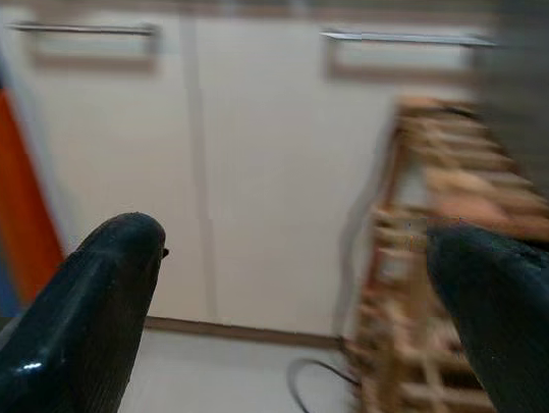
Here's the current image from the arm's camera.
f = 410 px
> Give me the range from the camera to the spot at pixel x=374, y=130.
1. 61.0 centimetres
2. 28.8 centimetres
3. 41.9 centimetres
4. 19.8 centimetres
1
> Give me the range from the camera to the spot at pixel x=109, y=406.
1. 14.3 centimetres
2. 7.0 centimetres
2
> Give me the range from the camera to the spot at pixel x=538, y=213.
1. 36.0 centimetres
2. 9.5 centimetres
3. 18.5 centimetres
1
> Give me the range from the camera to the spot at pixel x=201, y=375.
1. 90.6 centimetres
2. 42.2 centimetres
1
